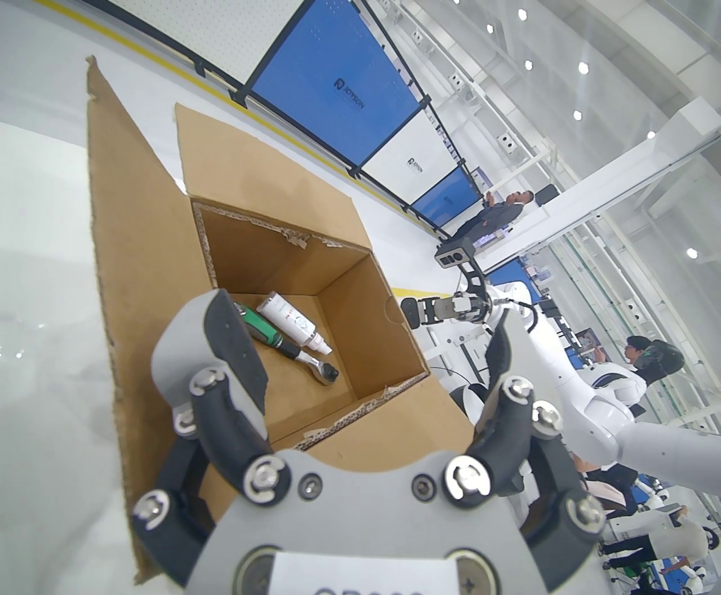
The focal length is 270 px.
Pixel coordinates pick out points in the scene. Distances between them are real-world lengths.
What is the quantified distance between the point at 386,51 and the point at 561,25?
19.459 feet

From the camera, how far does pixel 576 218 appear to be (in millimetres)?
5551

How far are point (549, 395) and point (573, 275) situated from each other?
880.4 centimetres

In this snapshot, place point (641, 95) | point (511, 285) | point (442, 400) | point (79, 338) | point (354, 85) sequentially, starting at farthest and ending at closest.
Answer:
point (641, 95) → point (354, 85) → point (511, 285) → point (442, 400) → point (79, 338)

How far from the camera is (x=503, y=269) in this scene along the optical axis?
734.6cm

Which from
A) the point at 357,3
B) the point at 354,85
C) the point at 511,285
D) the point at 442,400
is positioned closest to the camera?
the point at 442,400

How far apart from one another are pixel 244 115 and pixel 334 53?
875mm

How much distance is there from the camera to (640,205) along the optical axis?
21.473 feet

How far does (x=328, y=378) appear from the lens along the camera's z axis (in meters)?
0.439

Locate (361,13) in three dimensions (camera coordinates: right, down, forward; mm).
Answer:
(-47, -2145, 1895)

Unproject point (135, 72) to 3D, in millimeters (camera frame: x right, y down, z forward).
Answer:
(-1292, -1252, 1357)

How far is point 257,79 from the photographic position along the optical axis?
203.1 cm

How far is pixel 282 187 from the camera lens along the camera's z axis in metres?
0.344

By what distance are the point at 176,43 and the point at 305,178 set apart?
226.3 cm

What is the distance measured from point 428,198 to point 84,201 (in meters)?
4.746

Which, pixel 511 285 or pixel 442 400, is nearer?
pixel 442 400

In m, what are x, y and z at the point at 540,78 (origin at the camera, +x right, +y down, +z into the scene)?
(4.117, -5.233, 5.988)

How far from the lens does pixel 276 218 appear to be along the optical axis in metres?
0.310

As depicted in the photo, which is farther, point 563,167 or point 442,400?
point 563,167

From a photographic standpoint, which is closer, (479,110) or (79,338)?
(79,338)

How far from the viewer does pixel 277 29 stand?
1770 millimetres

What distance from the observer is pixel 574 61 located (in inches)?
205.44

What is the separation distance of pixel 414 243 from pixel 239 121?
2.671m
